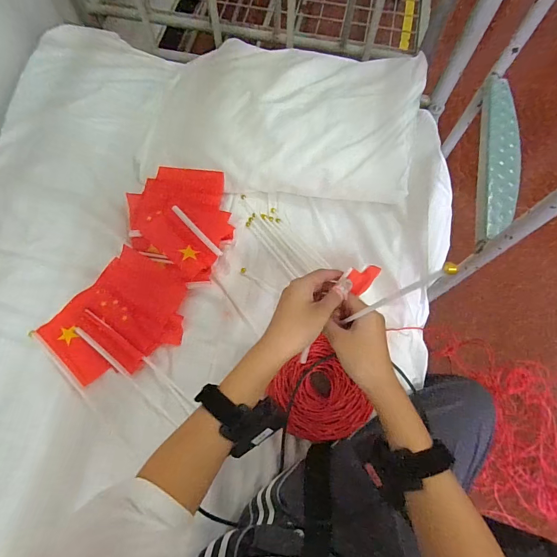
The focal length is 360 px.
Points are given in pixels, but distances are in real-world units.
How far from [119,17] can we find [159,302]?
0.914m

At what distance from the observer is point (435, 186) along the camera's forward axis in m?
0.628

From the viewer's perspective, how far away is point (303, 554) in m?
0.389

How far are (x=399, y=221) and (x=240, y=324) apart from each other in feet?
1.075

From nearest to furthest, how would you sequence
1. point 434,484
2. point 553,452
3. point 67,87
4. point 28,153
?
point 434,484 < point 28,153 < point 67,87 < point 553,452

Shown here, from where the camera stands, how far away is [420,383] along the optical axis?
0.577 meters

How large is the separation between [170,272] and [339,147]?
1.168 ft

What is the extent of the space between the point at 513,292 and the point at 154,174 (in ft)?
3.514

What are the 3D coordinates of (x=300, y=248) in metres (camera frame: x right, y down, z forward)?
(0.040, -0.054, 0.635)

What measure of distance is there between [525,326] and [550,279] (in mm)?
161

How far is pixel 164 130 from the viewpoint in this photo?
718 mm

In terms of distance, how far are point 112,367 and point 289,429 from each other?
0.304m

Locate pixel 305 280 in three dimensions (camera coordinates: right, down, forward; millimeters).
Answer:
(30, 2, 391)

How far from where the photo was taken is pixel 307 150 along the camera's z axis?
619 mm

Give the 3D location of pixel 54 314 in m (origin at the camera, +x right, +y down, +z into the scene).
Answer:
(-0.381, 0.061, 0.610)

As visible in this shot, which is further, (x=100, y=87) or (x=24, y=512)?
(x=100, y=87)

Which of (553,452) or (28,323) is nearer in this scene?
(28,323)

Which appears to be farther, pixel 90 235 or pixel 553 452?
pixel 553 452

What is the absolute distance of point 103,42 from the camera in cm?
83.2

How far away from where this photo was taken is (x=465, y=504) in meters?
0.314

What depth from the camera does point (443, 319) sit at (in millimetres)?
1146

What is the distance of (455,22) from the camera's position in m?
0.676

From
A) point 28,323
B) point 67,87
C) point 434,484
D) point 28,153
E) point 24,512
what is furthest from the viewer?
point 67,87
